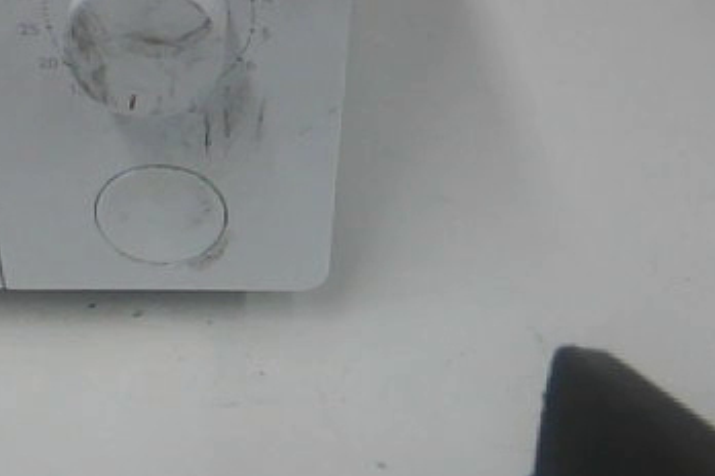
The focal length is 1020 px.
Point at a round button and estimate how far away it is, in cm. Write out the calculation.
Location: (161, 214)
Edge pixels: (95, 215), (227, 215)
Apparent size = 227 - 95 = 132 px
Actual size ≈ 3.6 cm
Distance = focal length × actual size / apparent size = 1020 × 3.6 / 132 = 27.8 cm
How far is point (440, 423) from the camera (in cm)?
28.0
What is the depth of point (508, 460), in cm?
27.0
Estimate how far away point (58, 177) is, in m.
0.271
